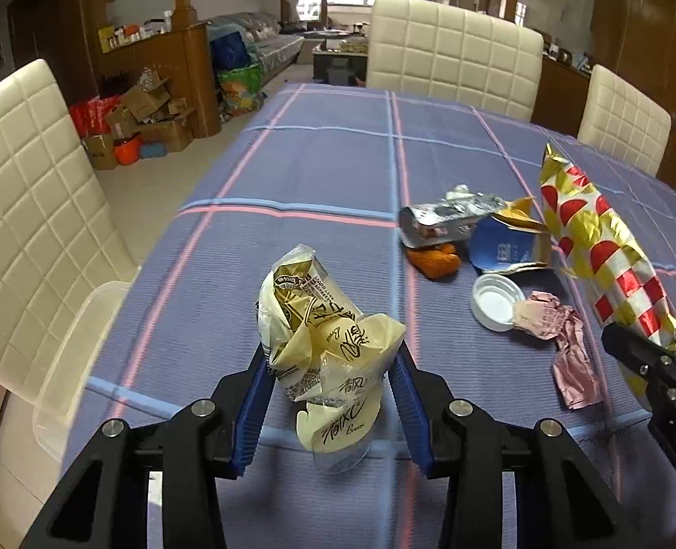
The real-world distance between pixel [546, 122] and pixel [344, 233] is approximately 2.095 meters.
Relative to the camera, pixel [344, 233] sits at a depth of 0.233 meters.
In the comparison between pixel [444, 92] and pixel [71, 180], the closer to the camera is pixel [71, 180].
The depth of pixel [79, 321] is 0.330 meters.
Comparing how far pixel [539, 128] and pixel [546, 122] are from the camera, the farther is pixel [546, 122].
